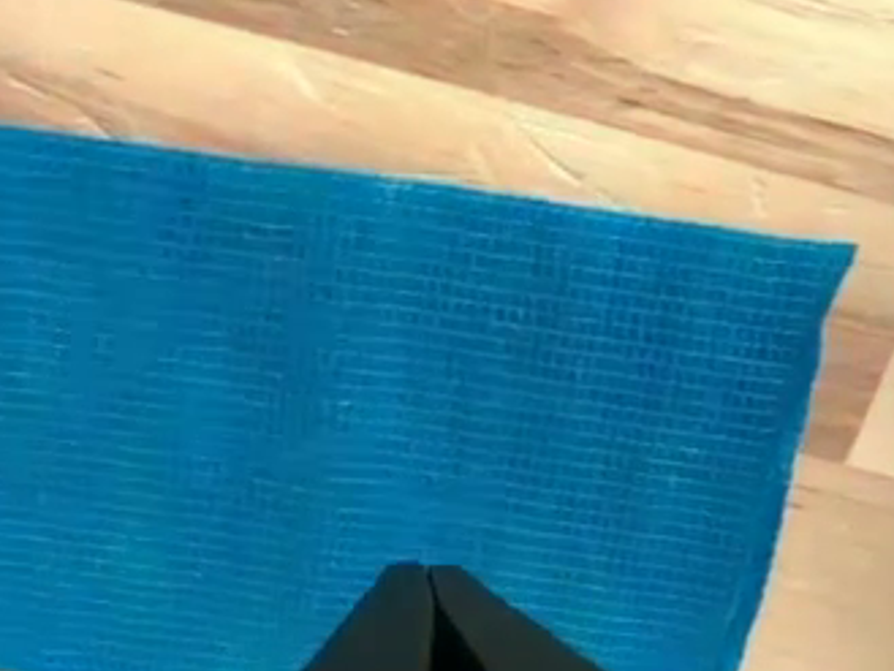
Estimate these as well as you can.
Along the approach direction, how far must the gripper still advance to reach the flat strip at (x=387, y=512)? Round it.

Around 5 centimeters forward.

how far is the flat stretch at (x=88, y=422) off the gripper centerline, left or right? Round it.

Estimate: 6 centimeters left.

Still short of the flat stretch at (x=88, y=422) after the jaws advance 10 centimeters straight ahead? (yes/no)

No

